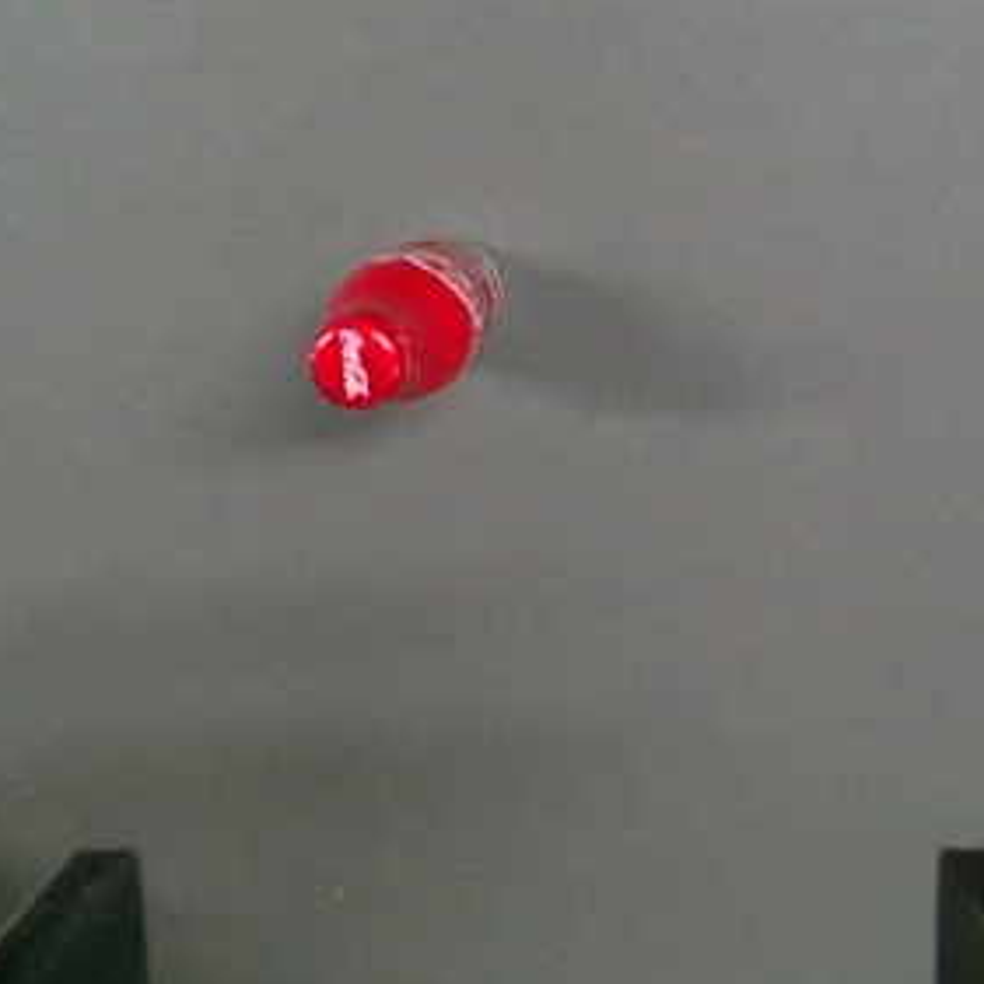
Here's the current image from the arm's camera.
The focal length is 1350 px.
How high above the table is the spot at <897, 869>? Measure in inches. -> Its height is 0.0 inches.
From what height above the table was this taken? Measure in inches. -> The camera is at 23.1 inches.
